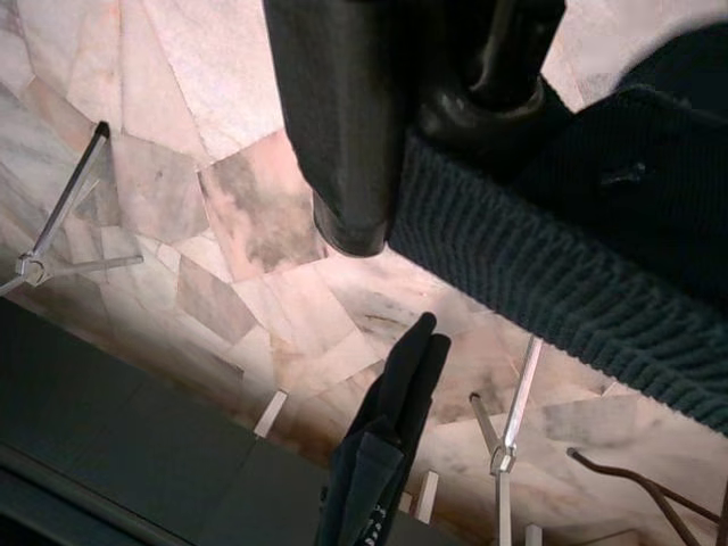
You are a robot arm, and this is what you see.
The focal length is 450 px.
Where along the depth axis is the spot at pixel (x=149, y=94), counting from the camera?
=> It's 96.8 cm away.
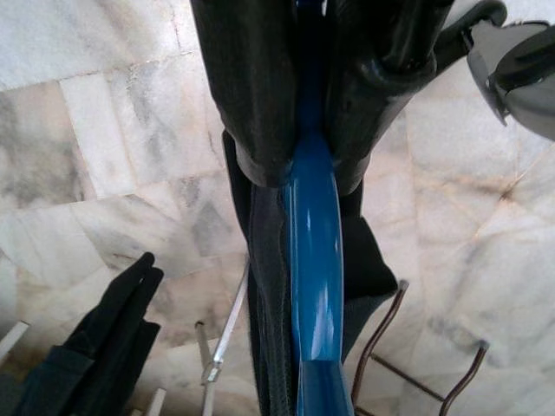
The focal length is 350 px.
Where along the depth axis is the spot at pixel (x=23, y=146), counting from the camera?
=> It's 87.2 cm away.
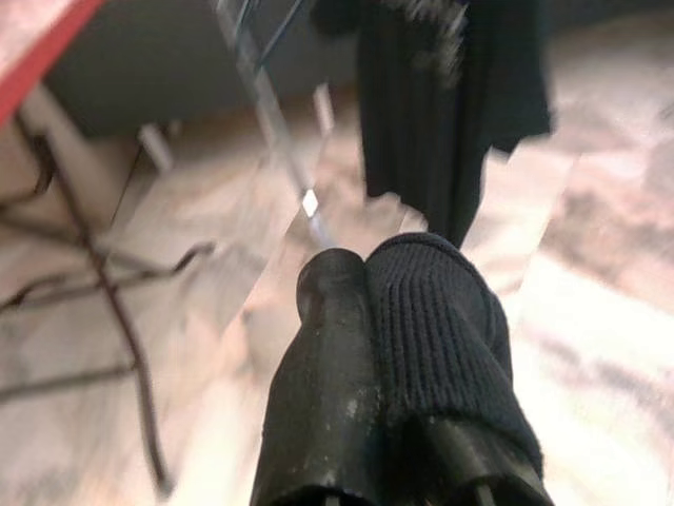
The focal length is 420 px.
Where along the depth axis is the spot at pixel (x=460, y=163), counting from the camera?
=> It's 56.8 cm away.
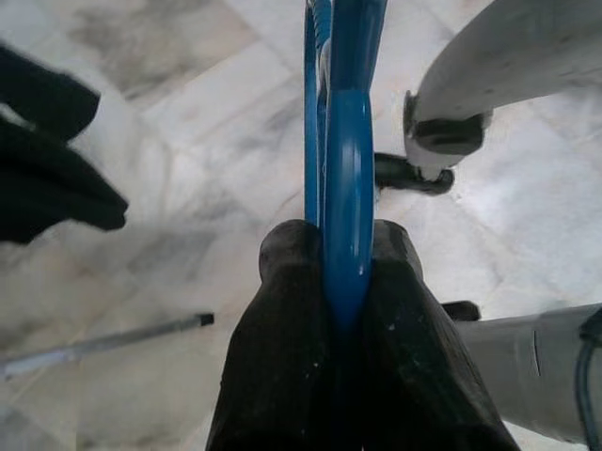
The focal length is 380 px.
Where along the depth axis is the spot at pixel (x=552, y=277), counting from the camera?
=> It's 73.1 cm away.
